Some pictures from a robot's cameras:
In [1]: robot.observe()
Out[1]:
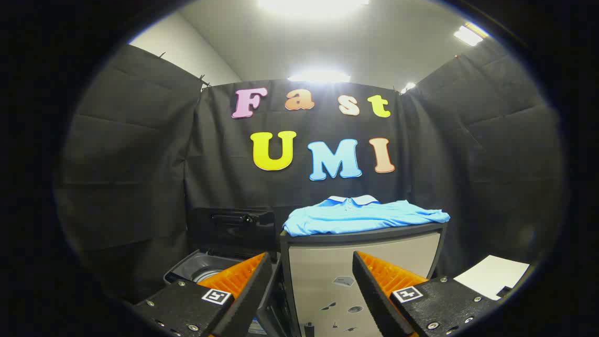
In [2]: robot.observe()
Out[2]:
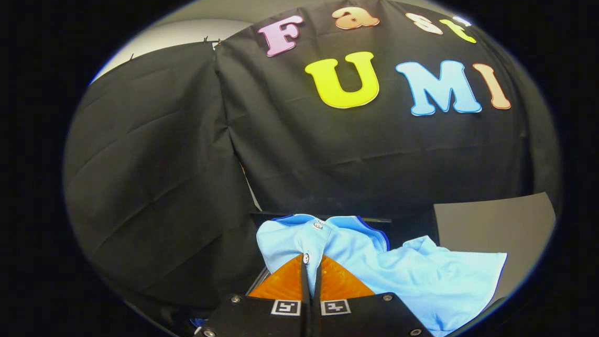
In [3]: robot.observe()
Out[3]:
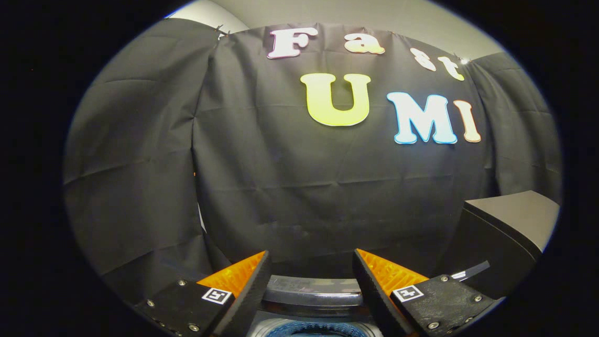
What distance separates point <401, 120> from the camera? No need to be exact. Estimated at 0.68 m.
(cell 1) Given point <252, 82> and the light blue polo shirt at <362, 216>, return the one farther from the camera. I think point <252, 82>.
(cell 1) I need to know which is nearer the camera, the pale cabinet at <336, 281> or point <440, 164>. the pale cabinet at <336, 281>
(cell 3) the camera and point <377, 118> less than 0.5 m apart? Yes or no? no
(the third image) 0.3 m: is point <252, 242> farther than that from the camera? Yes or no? yes
